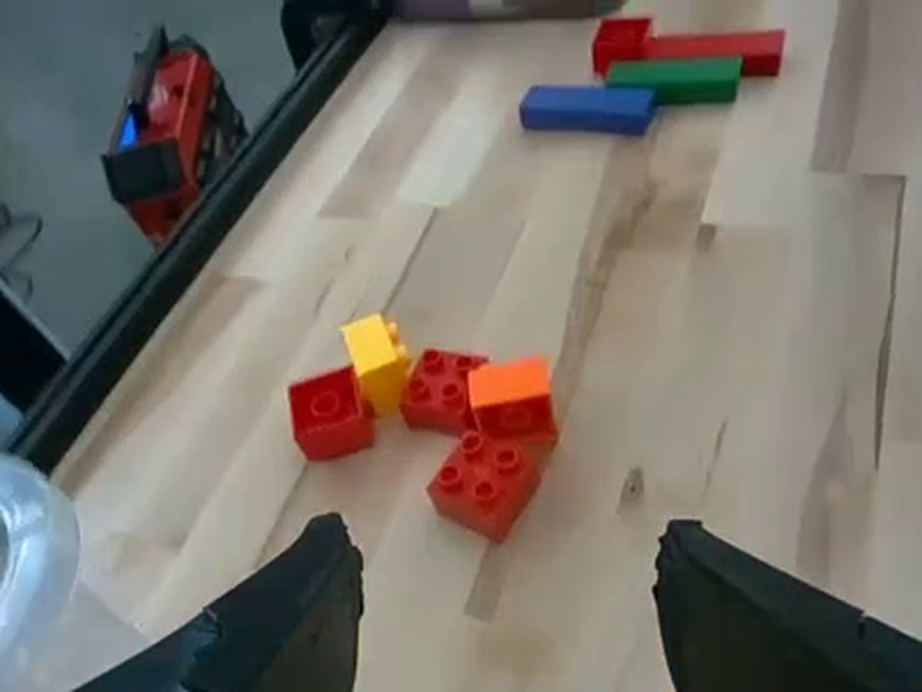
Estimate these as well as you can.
- If this photo were rotated a quarter turn counterclockwise, would the long red block seen at (755, 47) end up above or below the orange block seen at (506, 387)?
= above
- From the camera's view, to catch the long red block seen at (755, 47) before it topples sideways into the orange block seen at (506, 387), put the support on its left or right side?
= left
- Working up from the photo's lower edge, would the long red block seen at (755, 47) be met later than the orange block seen at (506, 387)?
= yes
- Suppose the image is rotated 180 degrees. Which of the orange block seen at (506, 387) or the long red block seen at (755, 47) would end up nearer the top edge?
= the orange block
- In the camera image, does the blue cube seen at (562, 106) fail to be on the gripper's right?
= no
